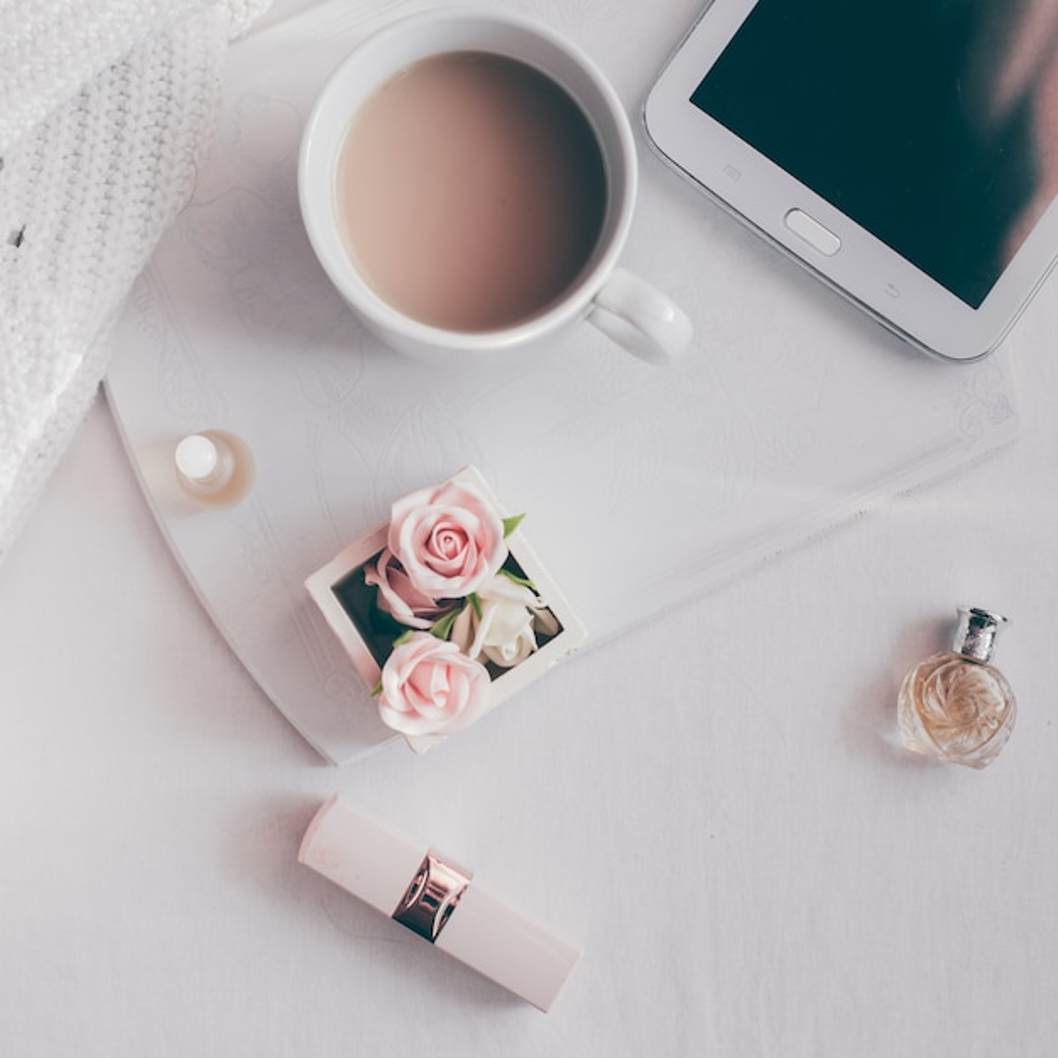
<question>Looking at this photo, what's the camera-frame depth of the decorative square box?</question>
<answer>17.0 in</answer>
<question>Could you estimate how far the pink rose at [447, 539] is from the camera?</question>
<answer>16.5 in</answer>
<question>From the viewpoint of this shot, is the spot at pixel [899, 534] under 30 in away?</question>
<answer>yep</answer>
